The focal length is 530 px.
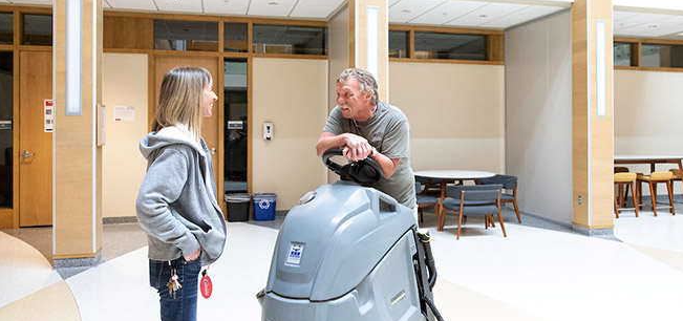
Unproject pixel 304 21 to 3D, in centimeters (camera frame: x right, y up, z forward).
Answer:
(-55, 208, 796)

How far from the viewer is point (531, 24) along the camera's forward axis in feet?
25.2

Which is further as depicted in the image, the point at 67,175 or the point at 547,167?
the point at 547,167

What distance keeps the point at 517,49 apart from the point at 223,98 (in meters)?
4.56

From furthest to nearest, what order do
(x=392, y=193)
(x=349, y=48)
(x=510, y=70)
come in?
(x=510, y=70) → (x=349, y=48) → (x=392, y=193)

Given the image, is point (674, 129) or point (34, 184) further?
point (674, 129)

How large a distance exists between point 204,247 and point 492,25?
7.31 meters

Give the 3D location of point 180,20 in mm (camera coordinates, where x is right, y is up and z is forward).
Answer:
(-2291, 2001, 7660)

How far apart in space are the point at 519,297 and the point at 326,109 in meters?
4.82

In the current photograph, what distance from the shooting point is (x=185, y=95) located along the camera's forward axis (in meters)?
1.91

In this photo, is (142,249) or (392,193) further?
(142,249)

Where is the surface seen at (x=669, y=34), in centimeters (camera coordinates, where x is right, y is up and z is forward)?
(546, 210, 861)

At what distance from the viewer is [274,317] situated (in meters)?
1.60

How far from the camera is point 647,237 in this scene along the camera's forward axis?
239 inches

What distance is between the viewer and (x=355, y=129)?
229 cm

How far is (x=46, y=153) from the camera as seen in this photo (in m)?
7.20

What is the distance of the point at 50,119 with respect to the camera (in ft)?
23.6

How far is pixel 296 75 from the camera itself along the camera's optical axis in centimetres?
799

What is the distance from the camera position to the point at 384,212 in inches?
74.2

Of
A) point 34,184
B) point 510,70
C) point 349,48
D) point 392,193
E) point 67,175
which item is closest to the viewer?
point 392,193

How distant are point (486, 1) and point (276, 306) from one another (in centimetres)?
585

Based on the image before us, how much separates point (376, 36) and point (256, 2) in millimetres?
2020

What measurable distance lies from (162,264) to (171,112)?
542mm
